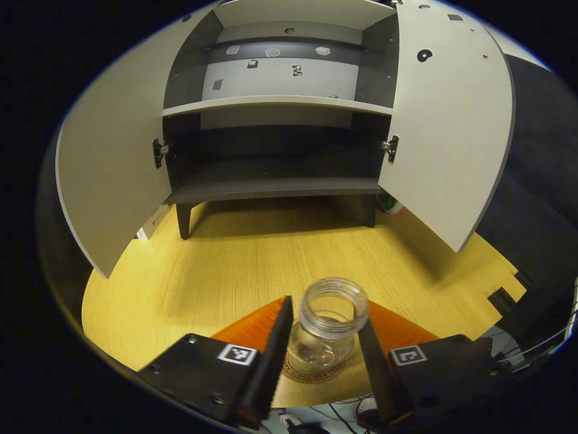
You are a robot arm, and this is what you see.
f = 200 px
How far apart, point to point, are the wooden table at pixel (x=253, y=259) and the point at (x=318, y=327) in cm? Answer in a sentence. The point at (x=318, y=327) lies at a distance from the wooden table at pixel (x=253, y=259) of about 25.2 cm.
What depth would a depth sensor at the camera report for the wooden table at pixel (x=253, y=259) in cm? Answer in a sentence. In camera coordinates, the wooden table at pixel (x=253, y=259) has a depth of 34.2 cm.
Find the distance between the point at (x=460, y=162) and the camera. Use cm. Answer in a sentence. The depth at the point at (x=460, y=162) is 15.7 cm.
The point at (x=355, y=244) is how far from the camera in cm? Answer in a sentence. From where the picture was taken, the point at (x=355, y=244) is about 35.9 cm away.
depth of the point at (x=318, y=327)
Use cm. Answer in a sentence. Judging by eye, the point at (x=318, y=327) is 10.3 cm from the camera.
